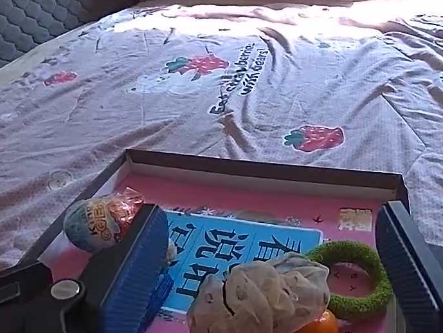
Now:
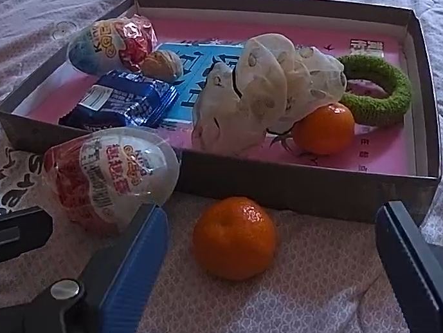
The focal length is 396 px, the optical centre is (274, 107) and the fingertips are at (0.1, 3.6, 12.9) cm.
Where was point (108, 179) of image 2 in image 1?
out of view
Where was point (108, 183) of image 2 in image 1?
out of view
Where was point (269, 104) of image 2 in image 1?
[256, 324]
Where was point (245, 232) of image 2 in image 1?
out of view
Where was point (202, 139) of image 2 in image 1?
out of view
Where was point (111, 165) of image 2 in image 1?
out of view
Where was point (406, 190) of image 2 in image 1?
out of view
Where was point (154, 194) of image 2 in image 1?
out of view
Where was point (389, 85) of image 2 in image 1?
[373, 274]
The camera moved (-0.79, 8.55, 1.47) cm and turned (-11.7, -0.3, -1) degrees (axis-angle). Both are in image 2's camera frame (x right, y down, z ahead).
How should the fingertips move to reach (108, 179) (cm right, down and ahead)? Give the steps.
Same point in image 1: out of view, so can't triangulate
Depth ≈ 17.4 cm
Right of the camera ≈ -7.9 cm
Down from the camera ≈ 3.4 cm
From the fingertips = (right, down, depth) − fingertips = (-7.9, 3.4, 17.4) − (0.1, 3.6, 12.9) = (-8.0, -0.2, 4.5) cm
Between the fingers? no
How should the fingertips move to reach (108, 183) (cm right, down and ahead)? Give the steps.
Same point in image 1: out of view, so can't triangulate
Depth ≈ 17.4 cm
Right of the camera ≈ -7.9 cm
Down from the camera ≈ 3.6 cm
From the fingertips = (right, down, depth) − fingertips = (-7.9, 3.6, 17.4) − (0.1, 3.6, 12.9) = (-8.0, 0.0, 4.5) cm
Between the fingers? no
